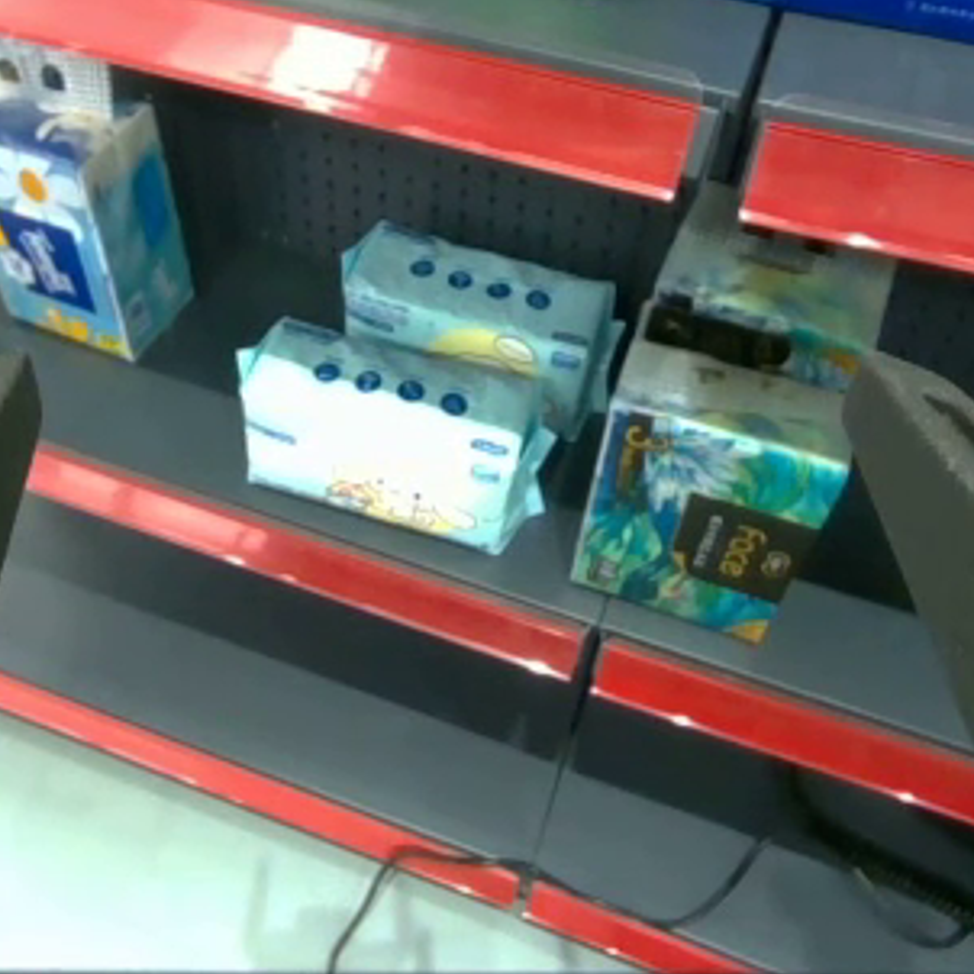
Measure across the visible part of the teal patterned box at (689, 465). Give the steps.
Actual size ≈ 12.6 cm
Edge pixels: (606, 437), (825, 513)
Size in pixels = √((825 - 606)² + (513 - 437)²) = 232 px
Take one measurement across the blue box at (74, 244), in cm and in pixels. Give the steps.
Actual size ≈ 18.8 cm
Edge pixels: (41, 108), (99, 346)
Size in pixels = √((99 - 41)² + (346 - 108)²) = 245 px
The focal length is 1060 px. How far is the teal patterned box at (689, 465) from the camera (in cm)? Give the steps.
Distance = focal length × actual size / size in pixels = 1060 × 12.6 / 232 = 57.6 cm
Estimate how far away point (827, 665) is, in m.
0.683
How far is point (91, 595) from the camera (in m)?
1.120
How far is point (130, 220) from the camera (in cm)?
78.6
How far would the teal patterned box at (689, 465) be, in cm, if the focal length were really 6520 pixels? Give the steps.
Distance = focal length × actual size / size in pixels = 6520 × 12.6 / 232 = 354.1 cm
